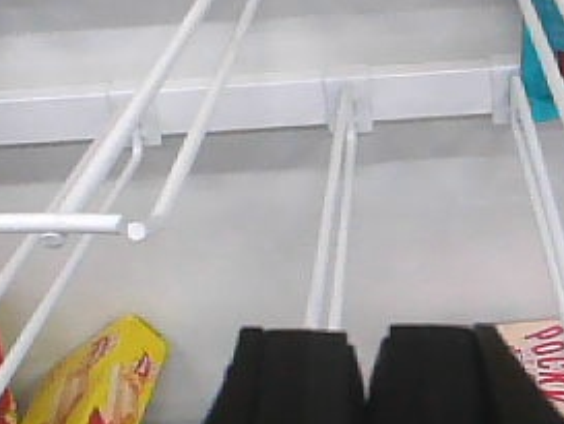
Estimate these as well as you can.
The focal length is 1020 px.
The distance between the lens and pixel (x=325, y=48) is 585 mm.
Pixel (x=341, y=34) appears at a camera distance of 579 mm.
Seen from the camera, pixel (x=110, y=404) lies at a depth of 636 mm.
